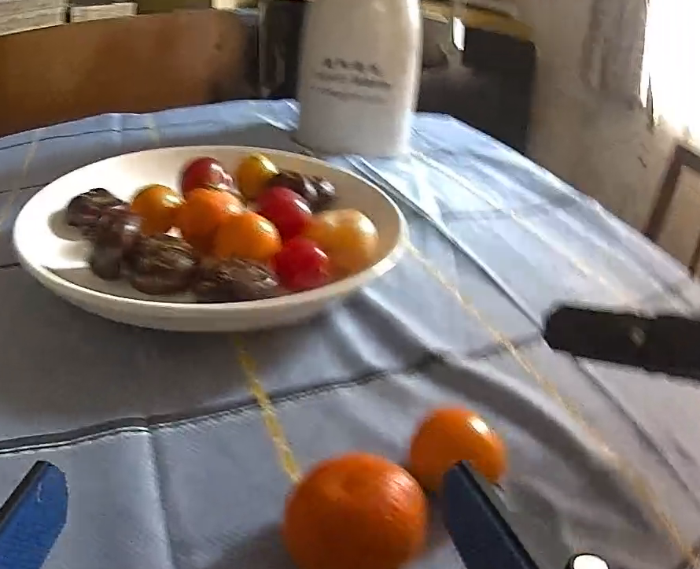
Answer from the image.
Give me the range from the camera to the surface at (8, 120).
It's 0.922 meters away.
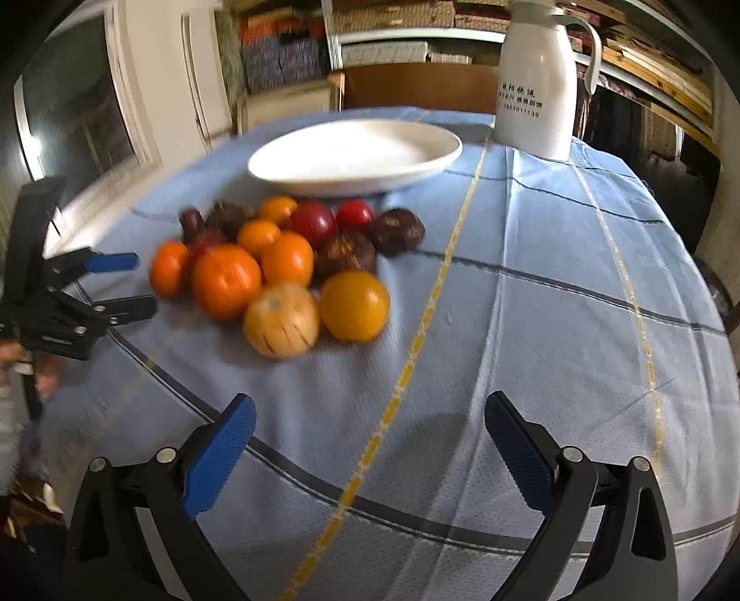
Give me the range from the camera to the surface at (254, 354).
It's 0.154 meters away.
